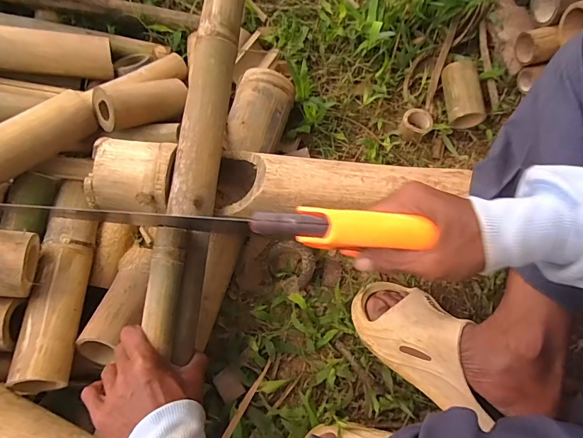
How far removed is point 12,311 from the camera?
0.457 metres

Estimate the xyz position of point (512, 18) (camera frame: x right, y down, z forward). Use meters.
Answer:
(0.371, -0.335, 0.661)

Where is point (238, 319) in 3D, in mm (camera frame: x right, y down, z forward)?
(-77, 146, 569)

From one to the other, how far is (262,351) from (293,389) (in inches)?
2.69

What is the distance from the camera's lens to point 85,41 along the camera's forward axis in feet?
1.927

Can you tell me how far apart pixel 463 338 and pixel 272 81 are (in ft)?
1.454

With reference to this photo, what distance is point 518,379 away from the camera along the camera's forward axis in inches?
16.67

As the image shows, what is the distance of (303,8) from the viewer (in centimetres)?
73.3

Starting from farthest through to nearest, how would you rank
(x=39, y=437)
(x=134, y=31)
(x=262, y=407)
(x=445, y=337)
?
(x=134, y=31) → (x=262, y=407) → (x=445, y=337) → (x=39, y=437)

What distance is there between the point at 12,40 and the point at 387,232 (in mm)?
588

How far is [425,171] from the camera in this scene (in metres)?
0.487

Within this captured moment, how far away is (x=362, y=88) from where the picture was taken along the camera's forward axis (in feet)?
2.247

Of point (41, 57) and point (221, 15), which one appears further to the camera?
point (41, 57)

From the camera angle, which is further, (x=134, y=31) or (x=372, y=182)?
(x=134, y=31)

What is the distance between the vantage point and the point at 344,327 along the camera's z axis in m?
0.544

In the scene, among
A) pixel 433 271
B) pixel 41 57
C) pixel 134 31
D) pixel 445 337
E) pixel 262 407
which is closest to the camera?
pixel 433 271

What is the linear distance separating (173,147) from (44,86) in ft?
0.926

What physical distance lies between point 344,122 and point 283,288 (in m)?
0.296

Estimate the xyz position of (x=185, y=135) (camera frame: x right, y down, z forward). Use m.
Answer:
(-0.124, -0.097, 0.457)

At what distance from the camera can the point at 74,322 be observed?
1.552 ft

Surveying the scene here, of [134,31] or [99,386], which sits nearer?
[99,386]

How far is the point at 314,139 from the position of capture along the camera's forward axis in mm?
650

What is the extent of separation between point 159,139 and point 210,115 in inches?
5.16
